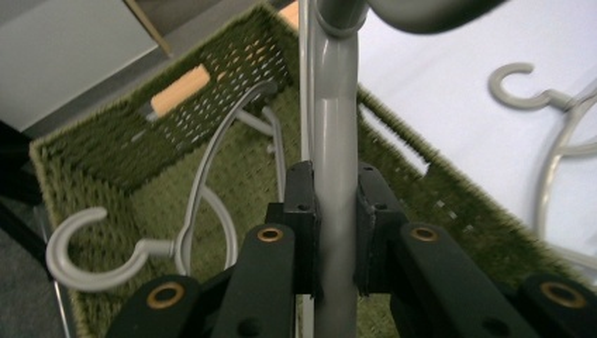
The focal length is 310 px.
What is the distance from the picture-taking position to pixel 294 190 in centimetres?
8.8

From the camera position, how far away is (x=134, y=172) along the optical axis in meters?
0.353

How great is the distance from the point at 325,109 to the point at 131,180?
33.9 centimetres

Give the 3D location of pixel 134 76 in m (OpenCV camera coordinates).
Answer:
(-0.717, -0.401, 1.332)

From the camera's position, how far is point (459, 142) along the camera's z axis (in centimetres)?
32.2

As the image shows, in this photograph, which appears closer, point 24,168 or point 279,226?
point 279,226

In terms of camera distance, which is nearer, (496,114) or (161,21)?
(496,114)

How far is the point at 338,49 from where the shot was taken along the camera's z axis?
0.086 meters

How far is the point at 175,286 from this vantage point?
0.061m

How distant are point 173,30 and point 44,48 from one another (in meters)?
0.531

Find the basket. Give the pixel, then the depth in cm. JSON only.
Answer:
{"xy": [99, 141], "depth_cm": 30.1}

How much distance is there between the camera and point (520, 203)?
285 millimetres

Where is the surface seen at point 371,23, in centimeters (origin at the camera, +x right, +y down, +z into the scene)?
(10.2, -20.1, 42.1)

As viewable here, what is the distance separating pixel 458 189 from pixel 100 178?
0.345 m

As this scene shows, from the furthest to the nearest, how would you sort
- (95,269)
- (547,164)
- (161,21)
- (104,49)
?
(161,21), (104,49), (547,164), (95,269)

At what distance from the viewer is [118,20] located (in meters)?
1.159

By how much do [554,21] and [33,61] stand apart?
4.798 ft

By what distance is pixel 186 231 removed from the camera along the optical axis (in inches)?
10.18
